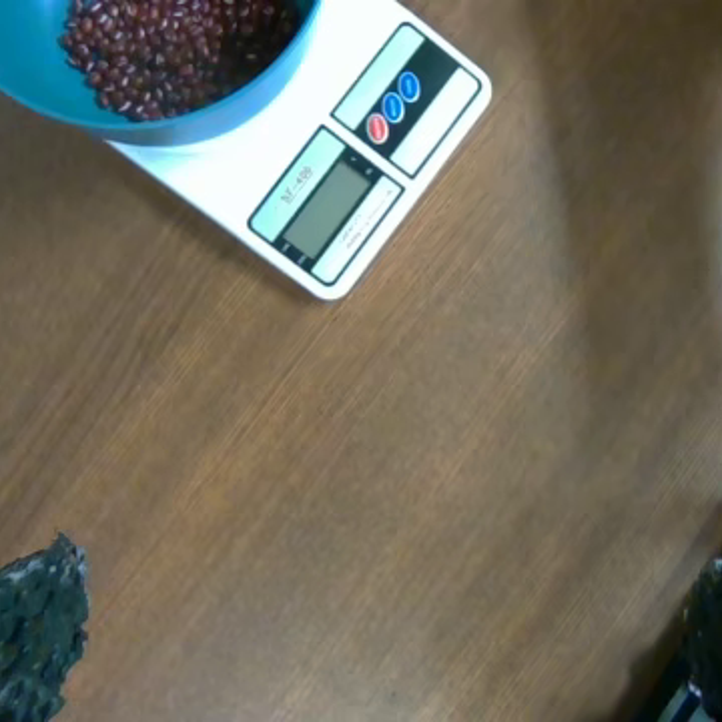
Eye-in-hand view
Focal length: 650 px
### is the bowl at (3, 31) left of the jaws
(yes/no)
Yes.

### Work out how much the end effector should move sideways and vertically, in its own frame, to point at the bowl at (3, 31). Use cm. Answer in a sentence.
In gripper coordinates, pointing the fingers straight at the bowl at (3, 31) calls for a shift of 17.5 cm to the left and 7.8 cm up.

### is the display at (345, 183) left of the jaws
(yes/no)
Yes.

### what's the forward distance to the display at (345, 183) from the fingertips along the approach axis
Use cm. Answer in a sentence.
The display at (345, 183) lies ahead of the gripper tips, along the gripper axis, by 28.0 cm.

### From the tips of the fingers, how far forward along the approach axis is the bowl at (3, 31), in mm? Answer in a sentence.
Counting only the direction the gripper points, the bowl at (3, 31) is ahead of the jaw tips by 250 mm.

